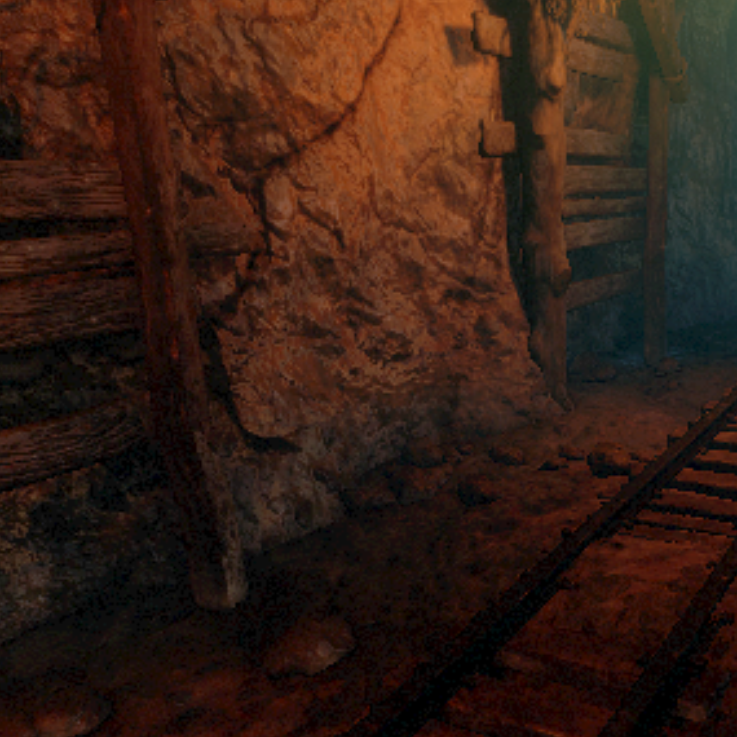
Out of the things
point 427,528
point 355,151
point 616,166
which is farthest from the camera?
point 616,166

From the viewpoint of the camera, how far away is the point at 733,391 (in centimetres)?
598

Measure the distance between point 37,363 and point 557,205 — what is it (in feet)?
13.1

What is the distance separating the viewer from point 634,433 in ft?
20.3

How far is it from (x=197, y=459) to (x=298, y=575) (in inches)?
34.3

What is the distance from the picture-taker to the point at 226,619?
406 cm

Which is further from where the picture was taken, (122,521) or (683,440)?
(683,440)

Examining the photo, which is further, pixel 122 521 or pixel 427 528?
pixel 427 528

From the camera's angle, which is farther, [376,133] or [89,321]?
[376,133]

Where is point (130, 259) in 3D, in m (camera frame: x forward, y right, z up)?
(4.04, -1.03, 0.46)

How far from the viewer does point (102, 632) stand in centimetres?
409

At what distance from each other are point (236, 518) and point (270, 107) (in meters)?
2.32

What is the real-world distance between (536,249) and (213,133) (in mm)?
2826

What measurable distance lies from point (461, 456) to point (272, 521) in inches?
67.9

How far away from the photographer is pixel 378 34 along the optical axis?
5.86 meters

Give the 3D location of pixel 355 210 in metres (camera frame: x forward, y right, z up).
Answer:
(5.50, -0.03, 0.97)

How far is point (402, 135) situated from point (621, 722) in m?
4.54

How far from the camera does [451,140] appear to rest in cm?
632

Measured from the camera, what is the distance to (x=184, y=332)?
3.92 metres

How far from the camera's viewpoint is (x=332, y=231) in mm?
5393

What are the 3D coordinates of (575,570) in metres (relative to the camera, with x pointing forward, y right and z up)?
(3.59, 0.95, -0.92)

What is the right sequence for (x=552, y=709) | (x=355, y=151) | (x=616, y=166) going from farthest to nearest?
(x=616, y=166) > (x=355, y=151) > (x=552, y=709)

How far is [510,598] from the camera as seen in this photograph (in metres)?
3.26
